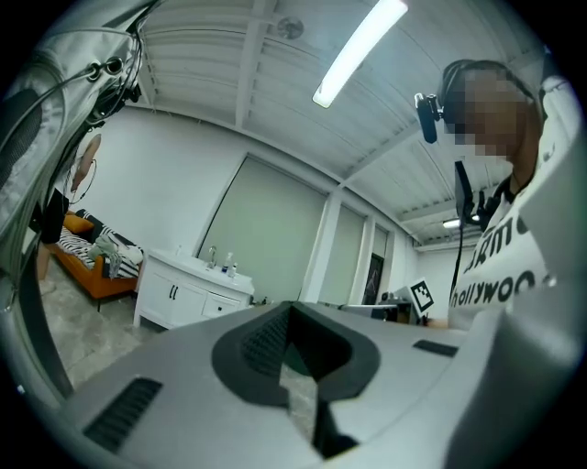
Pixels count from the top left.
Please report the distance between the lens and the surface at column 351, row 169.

6.6 feet

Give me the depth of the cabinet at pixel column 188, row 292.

3.2 feet

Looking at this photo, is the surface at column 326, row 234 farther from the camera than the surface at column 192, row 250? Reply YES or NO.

YES

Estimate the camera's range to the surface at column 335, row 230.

7.1 feet

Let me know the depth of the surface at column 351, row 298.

7.3 feet

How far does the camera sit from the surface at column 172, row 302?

2.9 feet

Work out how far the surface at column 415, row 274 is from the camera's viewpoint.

9.4 feet

